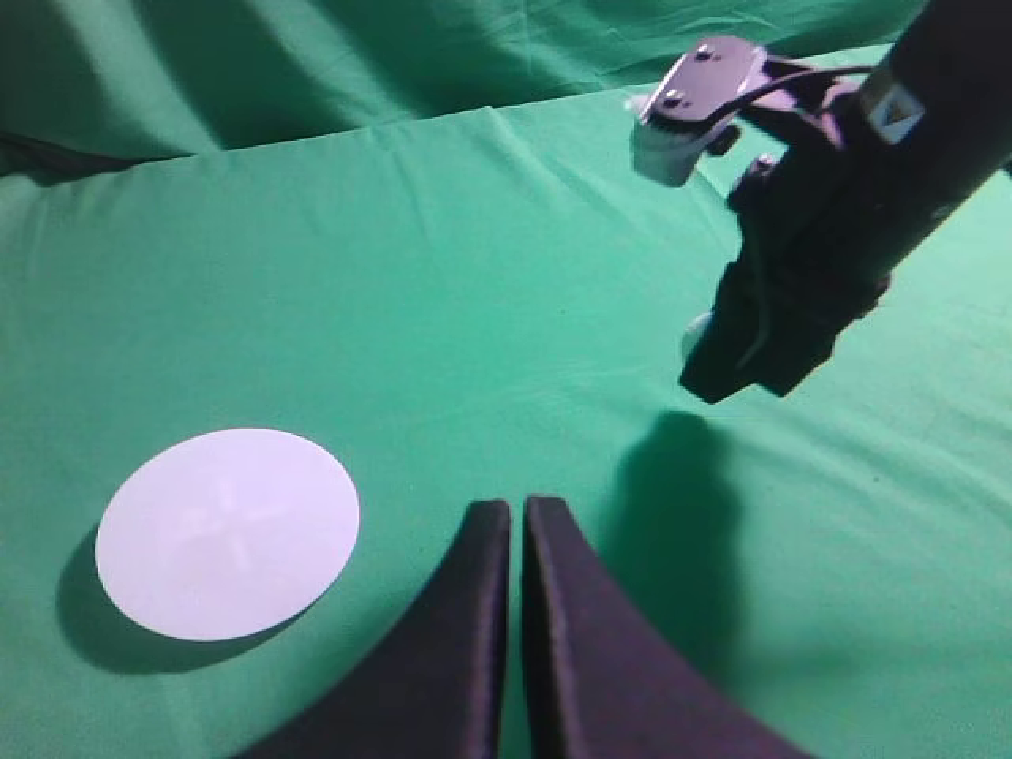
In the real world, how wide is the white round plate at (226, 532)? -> Roughly 11.8 centimeters.
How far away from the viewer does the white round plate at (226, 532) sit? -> Roughly 37.2 centimeters from the viewpoint.
